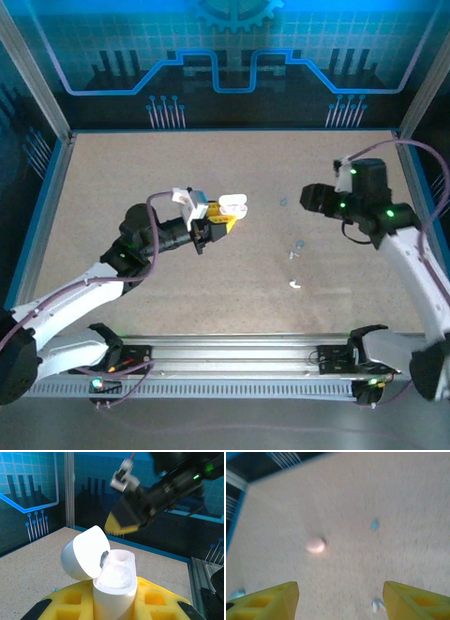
the white charging case at <113, 592> further from lens than pixel <137, 506>
(yes/no)
No.
If I'm looking through this camera, how far away is pixel <159, 542>?
~711 mm.
Give an estimate of the distance between pixel <162, 463> and the white charging case at <113, 592>.
~257 mm.
Is pixel <134, 512> nearer to the camera than pixel <140, 537>, or the other way round?
Pixel <134, 512>.
